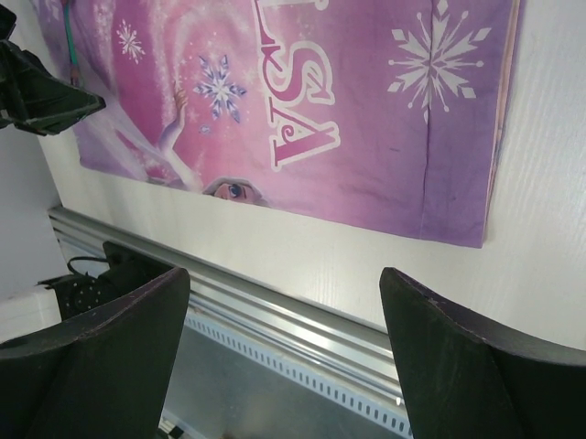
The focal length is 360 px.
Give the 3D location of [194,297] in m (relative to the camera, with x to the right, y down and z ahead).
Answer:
(-0.156, 0.119, 0.567)

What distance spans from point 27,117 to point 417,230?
17.49 inches

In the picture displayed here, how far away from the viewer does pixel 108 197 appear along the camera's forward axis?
582mm

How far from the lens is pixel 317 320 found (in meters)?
0.435

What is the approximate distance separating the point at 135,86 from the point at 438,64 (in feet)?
1.138

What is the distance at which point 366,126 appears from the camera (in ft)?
0.974

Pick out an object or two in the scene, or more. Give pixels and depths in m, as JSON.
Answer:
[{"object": "aluminium rail", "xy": [302, 320], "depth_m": 0.450}]

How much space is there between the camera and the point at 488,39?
0.749ft

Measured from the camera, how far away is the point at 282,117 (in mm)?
337

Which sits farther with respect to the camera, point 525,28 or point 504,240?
point 504,240

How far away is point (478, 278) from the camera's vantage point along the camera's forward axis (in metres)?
0.303

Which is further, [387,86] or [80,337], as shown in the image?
[387,86]

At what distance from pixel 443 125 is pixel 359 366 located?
296 millimetres

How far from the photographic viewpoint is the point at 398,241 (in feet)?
1.078

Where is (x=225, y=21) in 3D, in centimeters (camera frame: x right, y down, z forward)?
(-6.1, -18.4, 32.5)

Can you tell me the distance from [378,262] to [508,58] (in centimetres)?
19.8

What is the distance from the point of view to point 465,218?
0.284 m

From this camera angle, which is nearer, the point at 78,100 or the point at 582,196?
the point at 582,196
